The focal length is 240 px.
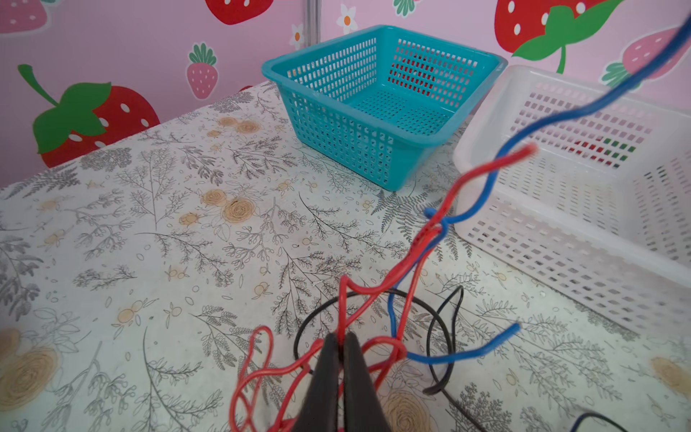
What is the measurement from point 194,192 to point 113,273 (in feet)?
0.378

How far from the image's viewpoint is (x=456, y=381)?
7.92 inches

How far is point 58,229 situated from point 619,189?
0.746 metres

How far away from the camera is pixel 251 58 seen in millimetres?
558

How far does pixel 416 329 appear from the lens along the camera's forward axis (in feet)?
0.739

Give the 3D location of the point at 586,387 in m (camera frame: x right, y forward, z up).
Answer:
(0.208, 0.206, -0.141)

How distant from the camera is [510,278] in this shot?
0.877 feet

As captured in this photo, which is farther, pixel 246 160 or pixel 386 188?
pixel 246 160

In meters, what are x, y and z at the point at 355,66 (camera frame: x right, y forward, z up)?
(0.028, 0.475, 0.265)

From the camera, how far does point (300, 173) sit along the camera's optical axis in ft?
1.157

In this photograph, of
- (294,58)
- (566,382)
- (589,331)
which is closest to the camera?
(566,382)

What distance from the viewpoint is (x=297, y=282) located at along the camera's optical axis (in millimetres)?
246

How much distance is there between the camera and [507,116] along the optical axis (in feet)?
1.406

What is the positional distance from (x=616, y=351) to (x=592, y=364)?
0.032 metres

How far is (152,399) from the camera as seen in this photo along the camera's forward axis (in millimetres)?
180

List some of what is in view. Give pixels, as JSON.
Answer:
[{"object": "red cable", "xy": [392, 273]}, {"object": "knot", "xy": [435, 224]}]

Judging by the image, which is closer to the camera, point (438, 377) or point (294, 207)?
point (438, 377)

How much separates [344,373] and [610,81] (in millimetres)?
609
